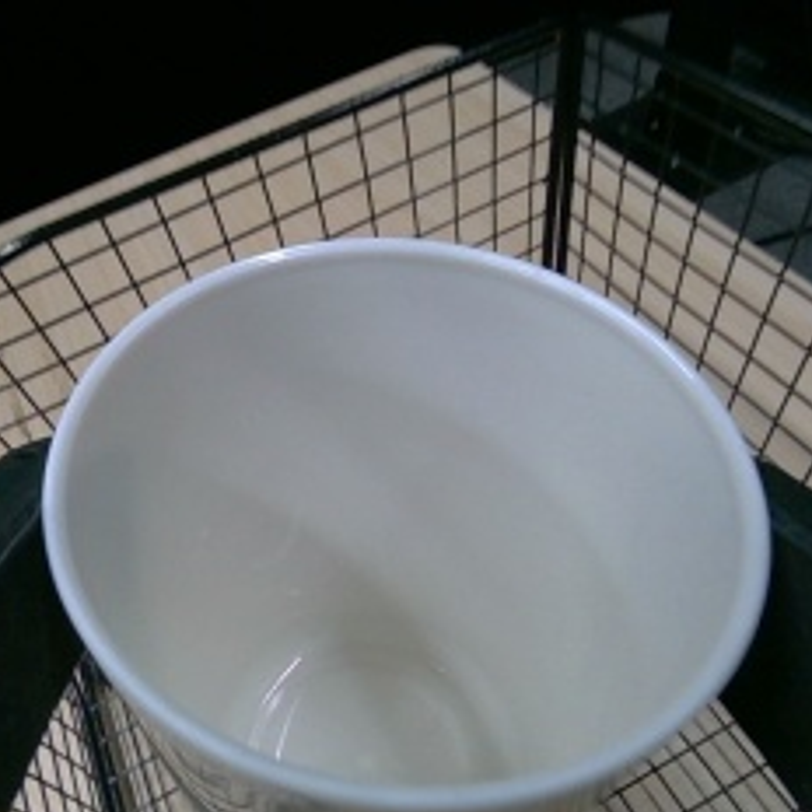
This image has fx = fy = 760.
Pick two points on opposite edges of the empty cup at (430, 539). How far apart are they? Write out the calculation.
Real span: about 6.2 cm
Endpoints: (47, 539), (768, 539)
Span in the image = 768 - 47 = 721 px
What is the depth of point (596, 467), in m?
0.088
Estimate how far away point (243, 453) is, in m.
0.098
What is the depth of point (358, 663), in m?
0.141
